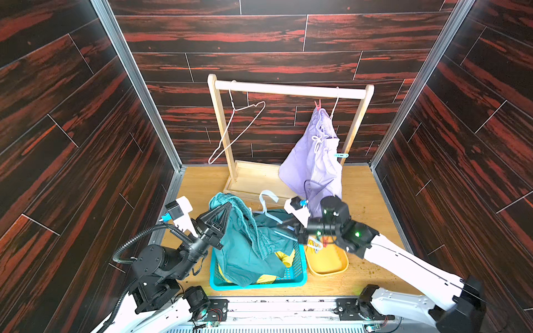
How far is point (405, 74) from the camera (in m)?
0.852
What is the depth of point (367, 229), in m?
0.539
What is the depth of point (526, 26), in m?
0.518
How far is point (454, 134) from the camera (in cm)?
71.3
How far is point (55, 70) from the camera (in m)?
0.541
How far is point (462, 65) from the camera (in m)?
0.691
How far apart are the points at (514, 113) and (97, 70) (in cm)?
124.5
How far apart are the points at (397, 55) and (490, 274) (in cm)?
80.9
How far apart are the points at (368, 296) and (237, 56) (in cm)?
97.1
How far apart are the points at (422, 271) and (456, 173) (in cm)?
47.4
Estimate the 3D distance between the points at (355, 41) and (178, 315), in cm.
110.4
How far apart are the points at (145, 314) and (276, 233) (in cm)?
42.4
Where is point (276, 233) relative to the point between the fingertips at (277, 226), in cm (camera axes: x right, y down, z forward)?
0.0, 3.3, 4.8
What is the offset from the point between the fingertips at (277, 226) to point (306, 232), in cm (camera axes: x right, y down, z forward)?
8.4, 0.4, -6.3
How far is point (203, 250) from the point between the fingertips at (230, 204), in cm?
12.5
